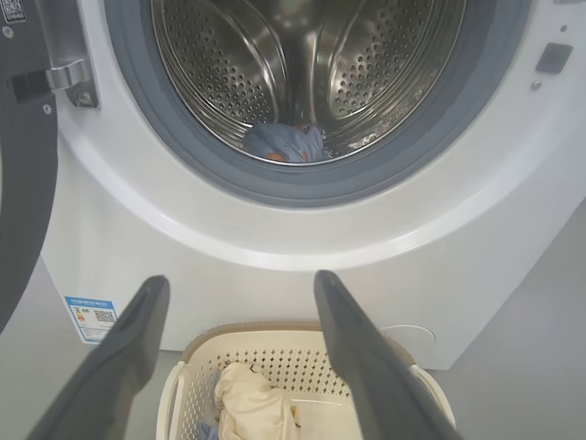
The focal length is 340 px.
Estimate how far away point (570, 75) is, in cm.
26.2
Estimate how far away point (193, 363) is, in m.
0.400
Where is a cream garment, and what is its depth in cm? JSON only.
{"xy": [259, 430], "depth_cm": 37.0}
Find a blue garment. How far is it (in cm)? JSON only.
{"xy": [283, 140], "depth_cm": 47.5}
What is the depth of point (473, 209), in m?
0.335
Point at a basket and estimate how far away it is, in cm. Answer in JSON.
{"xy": [280, 347], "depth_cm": 44.9}
